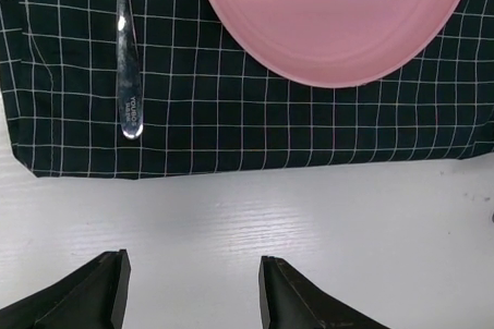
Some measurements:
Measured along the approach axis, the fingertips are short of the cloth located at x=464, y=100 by 198 mm.
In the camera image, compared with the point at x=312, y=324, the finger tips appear higher.
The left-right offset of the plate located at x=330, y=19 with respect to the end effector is 87 mm to the right.
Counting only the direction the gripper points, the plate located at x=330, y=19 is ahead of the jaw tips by 204 mm.
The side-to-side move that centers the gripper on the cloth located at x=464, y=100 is 203 mm to the right.
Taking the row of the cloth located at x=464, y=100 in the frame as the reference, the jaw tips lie below it.
